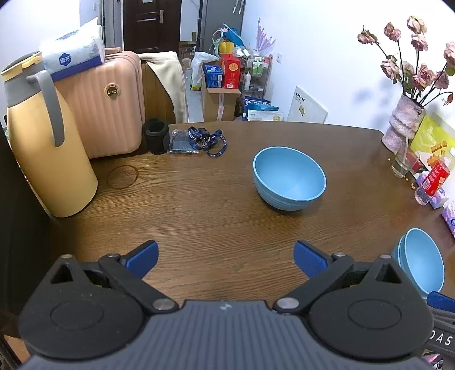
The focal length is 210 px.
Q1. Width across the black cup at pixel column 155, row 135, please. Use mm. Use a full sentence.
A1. The black cup at pixel column 155, row 135 measures 56 mm across.

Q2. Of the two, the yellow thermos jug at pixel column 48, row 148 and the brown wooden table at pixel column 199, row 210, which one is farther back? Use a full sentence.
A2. Measured from the camera, the farther of the yellow thermos jug at pixel column 48, row 148 and the brown wooden table at pixel column 199, row 210 is the brown wooden table.

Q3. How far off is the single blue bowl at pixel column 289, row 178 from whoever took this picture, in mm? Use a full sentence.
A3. The estimated depth of the single blue bowl at pixel column 289, row 178 from the camera is 444 mm.

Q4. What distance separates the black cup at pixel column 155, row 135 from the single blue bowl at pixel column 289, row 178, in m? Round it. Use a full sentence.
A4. The actual distance between the black cup at pixel column 155, row 135 and the single blue bowl at pixel column 289, row 178 is close to 0.31 m.

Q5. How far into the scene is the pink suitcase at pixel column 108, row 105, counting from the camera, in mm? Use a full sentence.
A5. From where the picture was taken, the pink suitcase at pixel column 108, row 105 is about 353 mm away.

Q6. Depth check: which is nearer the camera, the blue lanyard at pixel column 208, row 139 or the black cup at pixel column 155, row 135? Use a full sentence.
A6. Comparing how far the blue lanyard at pixel column 208, row 139 and the black cup at pixel column 155, row 135 are from the camera, the nearer is the black cup.

